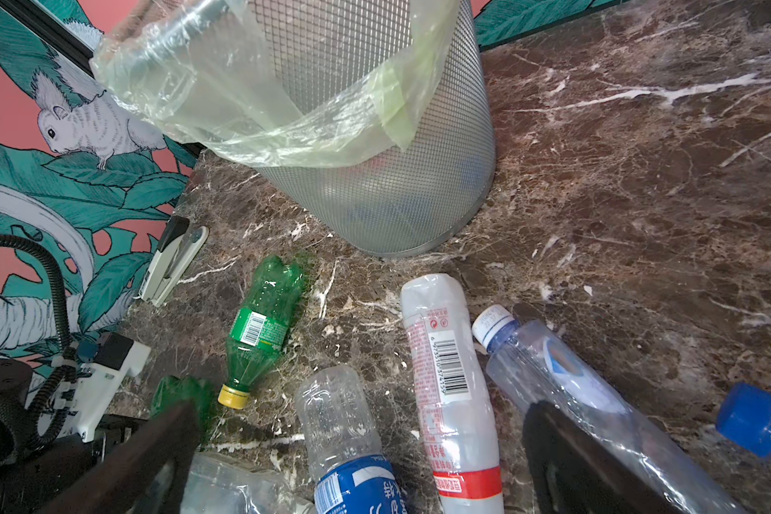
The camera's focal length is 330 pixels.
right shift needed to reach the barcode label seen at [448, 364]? Yep.
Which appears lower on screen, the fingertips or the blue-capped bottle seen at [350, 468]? The blue-capped bottle seen at [350, 468].
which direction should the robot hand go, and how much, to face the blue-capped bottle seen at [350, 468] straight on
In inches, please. Left 0.1 inches and down 6.5 inches.
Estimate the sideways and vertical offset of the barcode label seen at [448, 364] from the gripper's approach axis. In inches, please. Right 2.7 inches and down 4.0 inches.
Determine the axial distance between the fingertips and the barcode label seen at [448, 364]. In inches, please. 4.5 inches.
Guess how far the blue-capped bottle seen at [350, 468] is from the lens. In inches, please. 9.5 inches.
